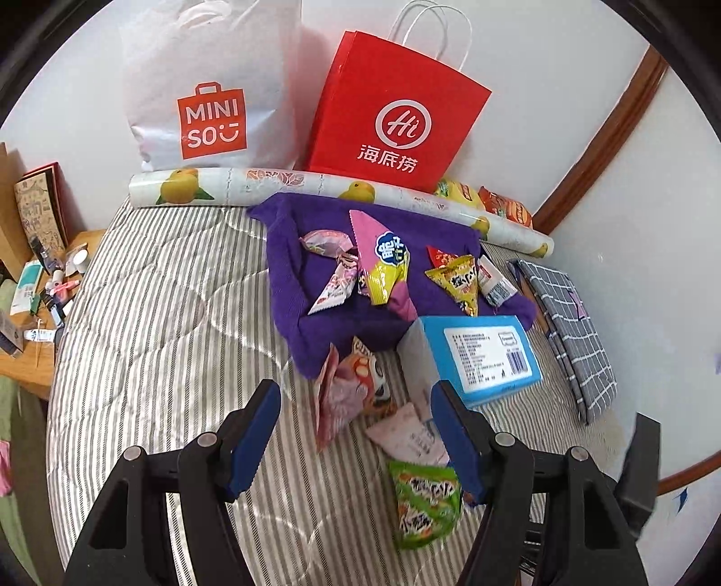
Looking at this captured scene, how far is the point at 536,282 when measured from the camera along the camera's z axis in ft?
1.41

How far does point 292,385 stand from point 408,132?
373 millimetres

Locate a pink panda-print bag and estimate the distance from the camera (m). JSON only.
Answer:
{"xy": [347, 392], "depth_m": 0.189}

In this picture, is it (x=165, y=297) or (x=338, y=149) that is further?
(x=338, y=149)

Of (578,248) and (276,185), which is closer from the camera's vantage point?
(276,185)

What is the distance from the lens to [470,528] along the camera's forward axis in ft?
0.64

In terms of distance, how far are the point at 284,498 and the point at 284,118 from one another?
1.363 ft

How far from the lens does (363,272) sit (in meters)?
0.27

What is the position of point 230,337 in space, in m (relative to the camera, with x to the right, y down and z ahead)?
(-0.117, 0.023, 0.241)

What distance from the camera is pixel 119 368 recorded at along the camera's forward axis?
0.18 m

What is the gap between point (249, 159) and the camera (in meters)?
0.31

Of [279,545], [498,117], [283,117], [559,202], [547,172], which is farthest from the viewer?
[559,202]

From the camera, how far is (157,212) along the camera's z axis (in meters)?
0.29

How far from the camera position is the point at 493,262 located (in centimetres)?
48.8

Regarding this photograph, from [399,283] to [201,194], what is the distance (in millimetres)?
274

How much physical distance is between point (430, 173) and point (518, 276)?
25.8 cm

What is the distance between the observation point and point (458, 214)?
0.43m

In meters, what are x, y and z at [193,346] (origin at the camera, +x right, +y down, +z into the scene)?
(-0.147, 0.031, 0.222)
